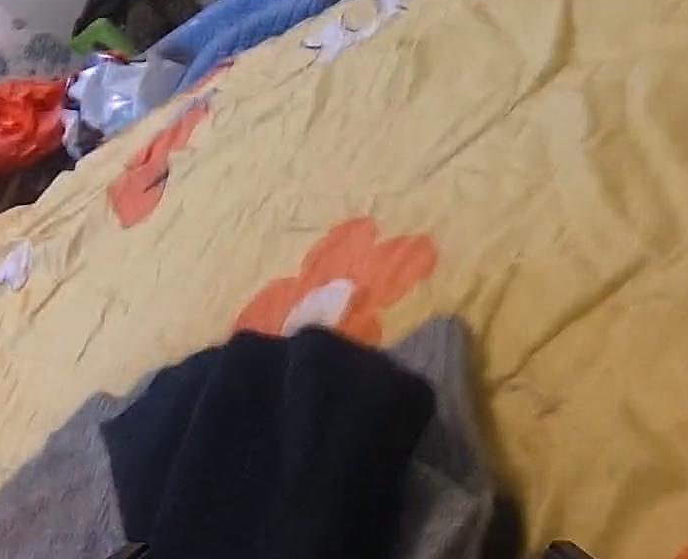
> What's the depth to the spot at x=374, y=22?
48.0 cm
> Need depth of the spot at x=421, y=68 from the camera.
36.9 cm
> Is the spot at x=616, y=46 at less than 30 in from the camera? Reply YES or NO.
YES
